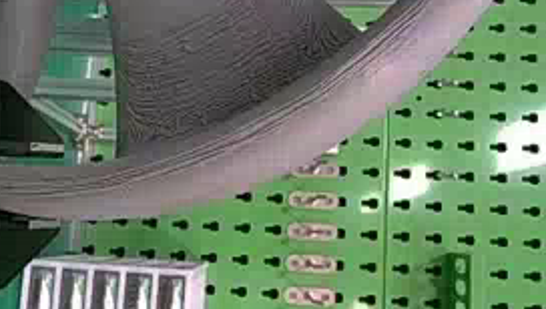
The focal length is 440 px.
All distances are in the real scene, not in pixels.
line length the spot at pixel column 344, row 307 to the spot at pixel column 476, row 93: 404mm
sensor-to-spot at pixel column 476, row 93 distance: 734mm
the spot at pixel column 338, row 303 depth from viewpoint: 662mm
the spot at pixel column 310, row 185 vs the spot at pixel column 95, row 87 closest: The spot at pixel column 95, row 87
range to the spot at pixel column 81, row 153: 686mm
